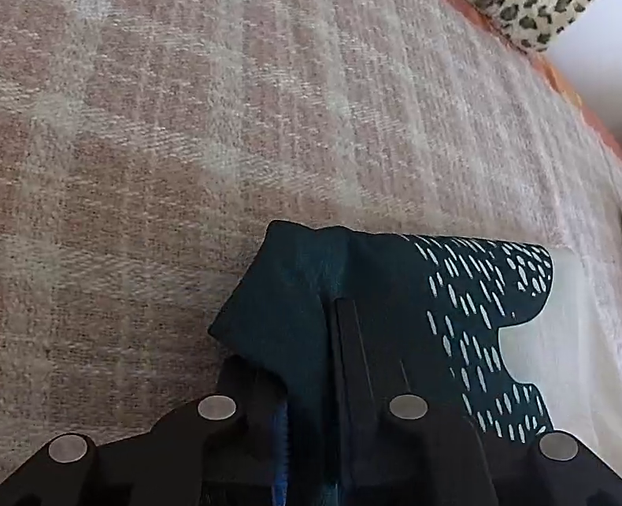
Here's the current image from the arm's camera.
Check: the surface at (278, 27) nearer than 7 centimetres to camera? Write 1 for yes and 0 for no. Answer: 0
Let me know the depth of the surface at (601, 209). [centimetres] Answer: ~38.5 centimetres
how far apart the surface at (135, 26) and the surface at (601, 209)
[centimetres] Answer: ~41.1 centimetres
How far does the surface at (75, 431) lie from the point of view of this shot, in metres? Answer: ~0.088 metres
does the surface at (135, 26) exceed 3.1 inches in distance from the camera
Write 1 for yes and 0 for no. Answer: 1
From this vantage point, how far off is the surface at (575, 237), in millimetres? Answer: ~304 millimetres
